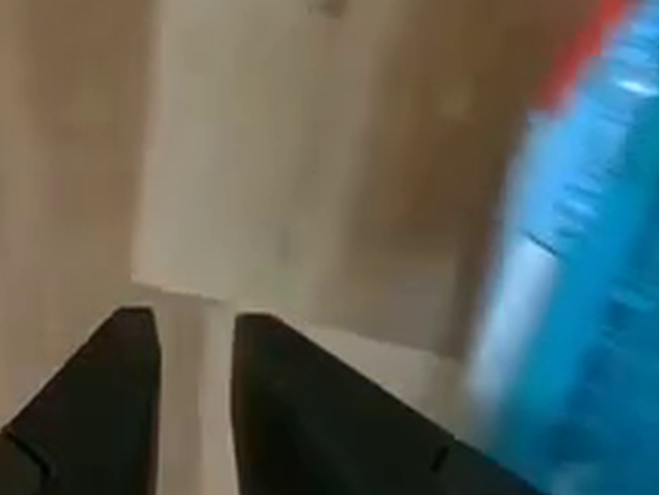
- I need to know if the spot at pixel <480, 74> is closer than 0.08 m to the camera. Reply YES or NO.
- NO
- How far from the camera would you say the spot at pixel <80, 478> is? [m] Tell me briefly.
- The camera is 0.066 m from the spot at pixel <80, 478>.
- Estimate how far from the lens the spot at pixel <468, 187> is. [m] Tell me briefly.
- Approximately 0.114 m.
